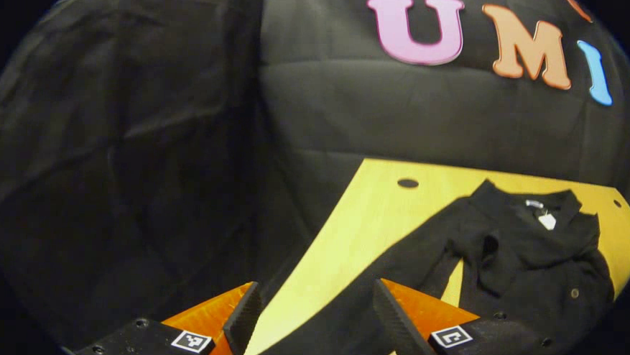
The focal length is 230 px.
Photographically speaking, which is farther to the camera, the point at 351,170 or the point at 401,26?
the point at 351,170

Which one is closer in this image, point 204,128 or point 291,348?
point 291,348

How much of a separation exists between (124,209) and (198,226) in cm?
21.1

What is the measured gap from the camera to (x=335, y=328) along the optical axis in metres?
0.193

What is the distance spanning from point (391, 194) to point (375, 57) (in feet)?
1.586

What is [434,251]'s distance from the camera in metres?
0.285

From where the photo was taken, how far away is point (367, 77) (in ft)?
2.064

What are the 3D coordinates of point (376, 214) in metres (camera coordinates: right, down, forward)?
(0.109, 0.074, 0.385)

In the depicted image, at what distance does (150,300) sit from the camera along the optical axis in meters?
0.308

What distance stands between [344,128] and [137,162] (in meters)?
0.602

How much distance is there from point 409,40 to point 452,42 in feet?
0.453

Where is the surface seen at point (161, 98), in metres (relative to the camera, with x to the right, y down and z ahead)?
(-0.311, -0.182, 0.359)

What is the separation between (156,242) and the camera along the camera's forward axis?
1.174 feet

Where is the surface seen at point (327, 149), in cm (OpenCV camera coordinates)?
(4.2, -11.1, 77.8)

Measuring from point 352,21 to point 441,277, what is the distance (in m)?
0.803

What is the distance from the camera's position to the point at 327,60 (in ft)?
2.137

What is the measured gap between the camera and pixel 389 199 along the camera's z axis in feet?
1.406

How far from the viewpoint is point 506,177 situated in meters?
0.485

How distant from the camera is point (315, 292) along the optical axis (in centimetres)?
24.0

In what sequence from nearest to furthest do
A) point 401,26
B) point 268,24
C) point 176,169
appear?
1. point 176,169
2. point 401,26
3. point 268,24

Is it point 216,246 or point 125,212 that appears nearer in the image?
point 125,212

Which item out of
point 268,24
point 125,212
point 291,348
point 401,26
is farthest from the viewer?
point 268,24

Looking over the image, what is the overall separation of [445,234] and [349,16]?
2.485ft
